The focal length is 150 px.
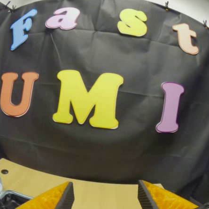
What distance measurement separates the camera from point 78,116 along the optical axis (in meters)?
0.749

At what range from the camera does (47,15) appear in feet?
2.708

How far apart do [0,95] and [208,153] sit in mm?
1552

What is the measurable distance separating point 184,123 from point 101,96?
0.526 m

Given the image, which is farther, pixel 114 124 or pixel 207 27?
pixel 207 27

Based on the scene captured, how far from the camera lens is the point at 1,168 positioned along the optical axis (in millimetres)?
674

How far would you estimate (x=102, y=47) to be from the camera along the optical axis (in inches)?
30.85

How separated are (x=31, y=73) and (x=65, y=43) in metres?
0.286

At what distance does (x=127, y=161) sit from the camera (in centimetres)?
75.8

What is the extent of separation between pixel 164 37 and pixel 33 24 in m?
0.914

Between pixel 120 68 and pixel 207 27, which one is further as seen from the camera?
pixel 207 27

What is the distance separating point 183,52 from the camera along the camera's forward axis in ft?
2.654

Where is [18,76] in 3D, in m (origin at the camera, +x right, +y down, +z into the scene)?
(-0.554, -0.218, 0.830)

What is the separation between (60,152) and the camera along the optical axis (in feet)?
2.508

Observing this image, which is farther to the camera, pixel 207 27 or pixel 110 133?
pixel 207 27

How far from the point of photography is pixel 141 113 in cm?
74.2

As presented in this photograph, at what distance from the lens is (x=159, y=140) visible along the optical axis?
0.767 meters

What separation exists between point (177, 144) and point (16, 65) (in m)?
1.184

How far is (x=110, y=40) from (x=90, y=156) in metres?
0.761

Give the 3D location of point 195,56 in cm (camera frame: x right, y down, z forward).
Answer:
(61.1, -38.3, 81.3)

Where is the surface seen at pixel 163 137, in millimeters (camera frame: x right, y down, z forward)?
(334, 206, 769)
